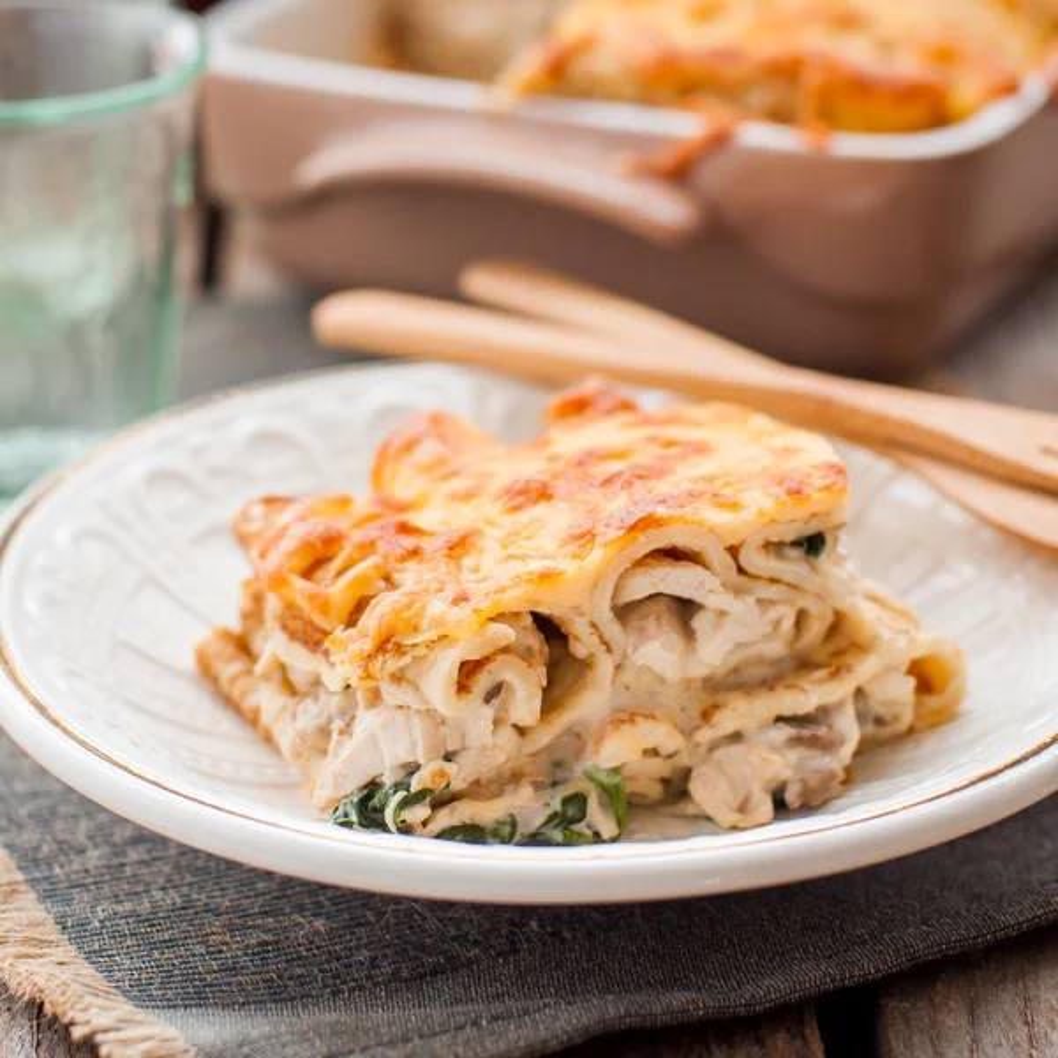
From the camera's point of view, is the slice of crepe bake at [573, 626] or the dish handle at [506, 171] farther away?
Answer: The dish handle
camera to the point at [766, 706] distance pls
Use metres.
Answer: 0.434 m
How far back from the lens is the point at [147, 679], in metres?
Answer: 0.464 m
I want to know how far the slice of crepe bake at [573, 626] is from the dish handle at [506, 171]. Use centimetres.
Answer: 25.3 cm
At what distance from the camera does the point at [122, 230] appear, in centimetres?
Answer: 62.8 cm
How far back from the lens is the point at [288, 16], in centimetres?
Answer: 76.5 cm
